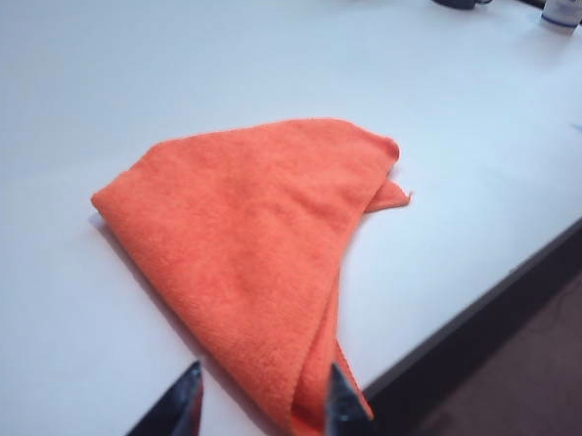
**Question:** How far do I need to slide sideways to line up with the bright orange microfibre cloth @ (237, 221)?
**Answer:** Left: 1.3 in

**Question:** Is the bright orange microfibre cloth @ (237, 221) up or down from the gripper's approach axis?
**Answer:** Down

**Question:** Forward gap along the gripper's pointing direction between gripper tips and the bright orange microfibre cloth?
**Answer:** ~6.1 in

